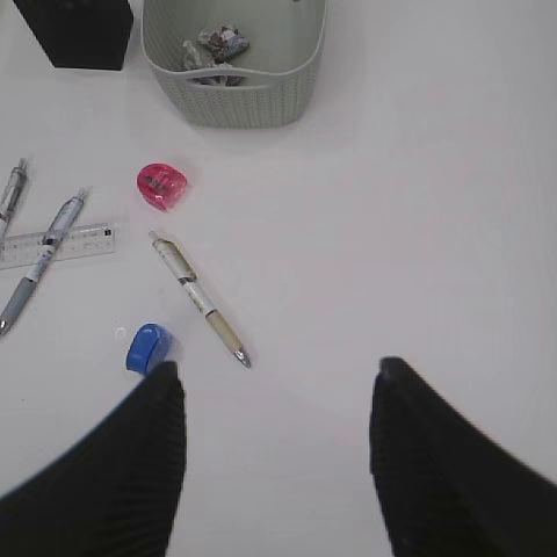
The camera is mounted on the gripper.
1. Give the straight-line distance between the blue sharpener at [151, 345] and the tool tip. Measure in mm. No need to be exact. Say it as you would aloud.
three hundred thirty millimetres
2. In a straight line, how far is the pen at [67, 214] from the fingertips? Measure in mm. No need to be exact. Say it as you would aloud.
four hundred thirty-five millimetres
